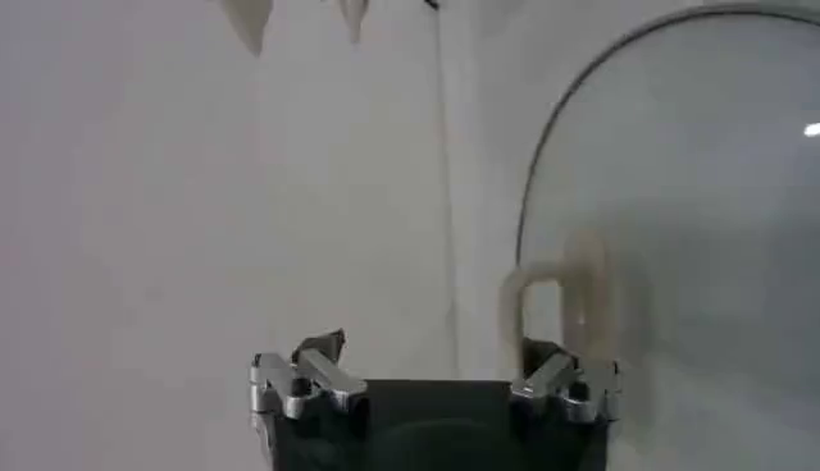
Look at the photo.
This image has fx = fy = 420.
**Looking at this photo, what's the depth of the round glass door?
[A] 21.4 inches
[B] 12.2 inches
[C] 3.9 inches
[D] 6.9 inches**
[D]

